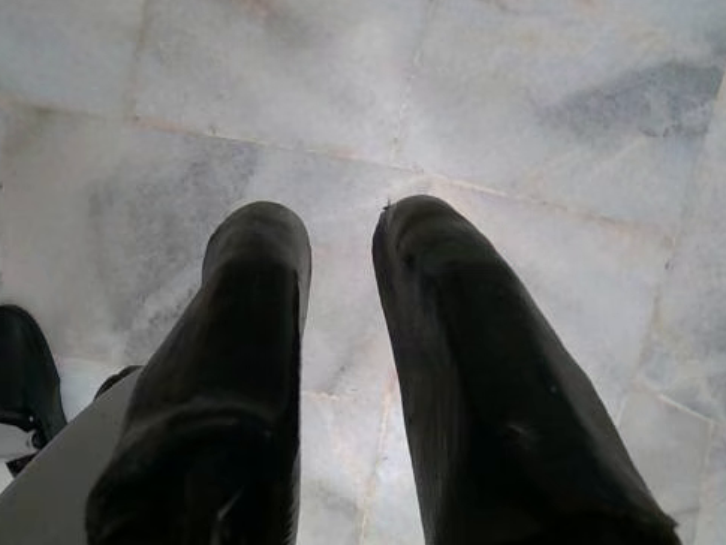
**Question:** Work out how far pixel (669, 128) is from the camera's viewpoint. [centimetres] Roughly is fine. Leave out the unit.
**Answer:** 67

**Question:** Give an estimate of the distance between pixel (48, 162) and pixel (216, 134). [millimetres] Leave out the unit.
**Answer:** 174

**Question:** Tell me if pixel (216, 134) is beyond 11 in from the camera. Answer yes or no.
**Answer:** Yes

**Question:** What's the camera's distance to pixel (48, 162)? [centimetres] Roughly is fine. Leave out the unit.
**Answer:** 60

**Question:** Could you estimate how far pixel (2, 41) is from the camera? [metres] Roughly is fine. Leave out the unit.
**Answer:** 0.58

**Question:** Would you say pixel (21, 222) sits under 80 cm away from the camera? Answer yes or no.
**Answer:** Yes

